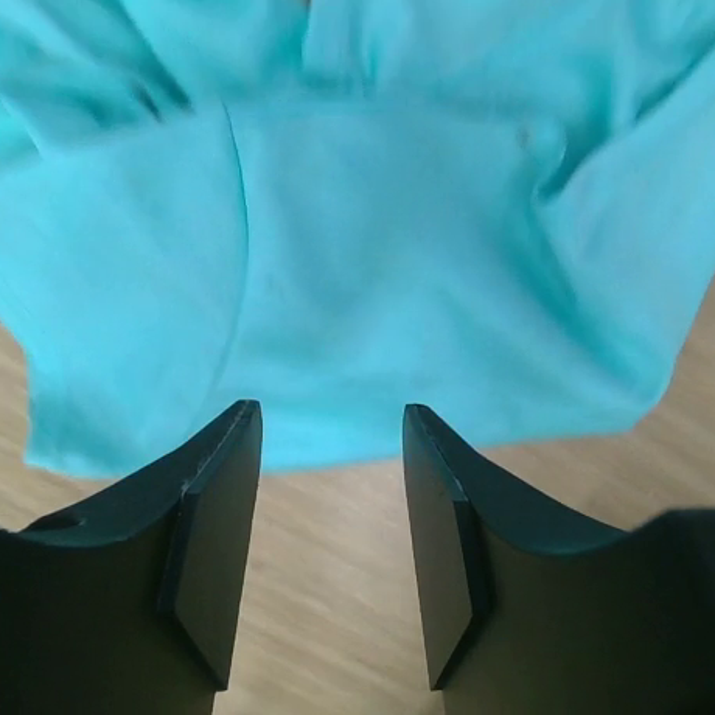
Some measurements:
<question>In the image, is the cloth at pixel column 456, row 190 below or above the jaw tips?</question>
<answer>above</answer>
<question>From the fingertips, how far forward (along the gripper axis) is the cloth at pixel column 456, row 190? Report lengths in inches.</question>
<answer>5.5 in</answer>
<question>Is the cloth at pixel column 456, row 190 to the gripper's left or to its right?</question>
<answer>right</answer>
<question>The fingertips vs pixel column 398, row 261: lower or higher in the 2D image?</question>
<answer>lower</answer>
